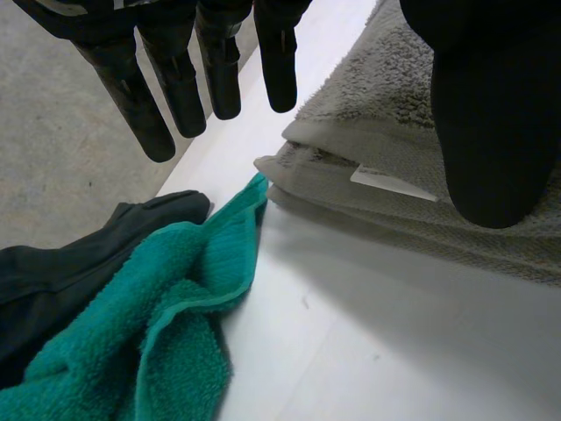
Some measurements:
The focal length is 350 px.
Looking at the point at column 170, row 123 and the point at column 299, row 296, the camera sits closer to the point at column 299, row 296.
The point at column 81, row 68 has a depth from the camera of 53.9cm.
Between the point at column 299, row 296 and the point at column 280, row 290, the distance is 1.6cm.
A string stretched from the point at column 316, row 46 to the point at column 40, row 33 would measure 43.4cm.
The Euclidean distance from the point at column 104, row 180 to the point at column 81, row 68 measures 17.8cm.
